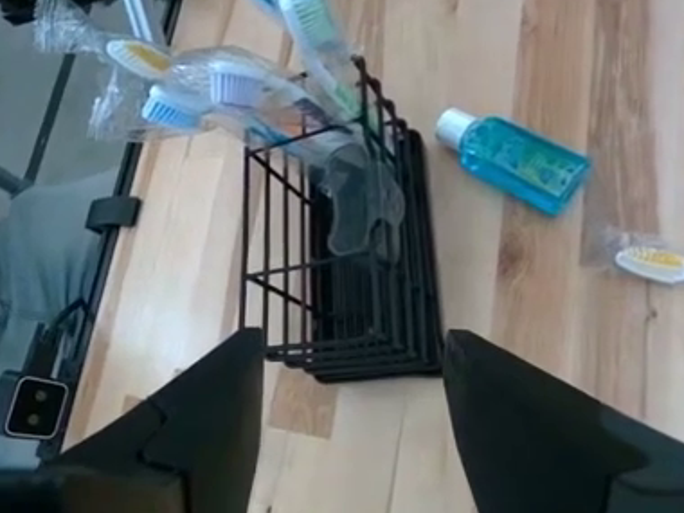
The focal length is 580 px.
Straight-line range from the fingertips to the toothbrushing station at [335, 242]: 0.19 m.
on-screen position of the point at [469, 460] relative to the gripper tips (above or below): Below.
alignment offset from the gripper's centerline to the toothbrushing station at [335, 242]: Right by 0.01 m / down by 0.04 m.
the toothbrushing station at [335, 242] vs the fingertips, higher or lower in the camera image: Higher.
